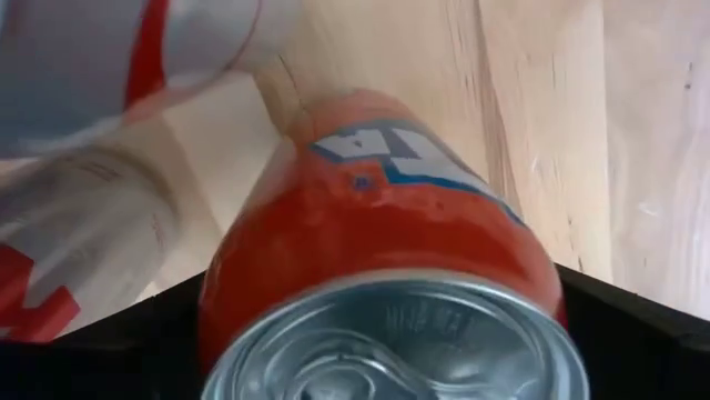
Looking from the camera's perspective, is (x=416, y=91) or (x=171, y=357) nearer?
(x=171, y=357)

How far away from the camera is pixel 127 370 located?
56 mm

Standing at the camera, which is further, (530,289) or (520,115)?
(520,115)

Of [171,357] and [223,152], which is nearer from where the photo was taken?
[171,357]

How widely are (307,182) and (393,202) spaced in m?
0.019

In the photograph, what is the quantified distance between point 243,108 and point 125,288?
0.082m

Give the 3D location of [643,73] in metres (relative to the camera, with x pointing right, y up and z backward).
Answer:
(0.121, 0.053, -0.148)

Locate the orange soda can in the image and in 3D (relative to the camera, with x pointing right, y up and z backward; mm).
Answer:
(387,256), at (6, -8, -57)

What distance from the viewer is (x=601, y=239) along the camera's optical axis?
17.8 centimetres

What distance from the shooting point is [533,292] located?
0.204 ft

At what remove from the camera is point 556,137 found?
0.157 metres

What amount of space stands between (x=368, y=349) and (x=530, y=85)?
13.3 cm

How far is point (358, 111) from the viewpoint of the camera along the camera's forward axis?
11.7 cm

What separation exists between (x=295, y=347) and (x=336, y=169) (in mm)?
35

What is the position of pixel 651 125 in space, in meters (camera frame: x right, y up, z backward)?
(0.131, 0.034, -0.156)

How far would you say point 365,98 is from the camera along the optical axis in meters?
0.138

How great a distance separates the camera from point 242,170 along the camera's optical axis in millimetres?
158

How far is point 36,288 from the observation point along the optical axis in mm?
95
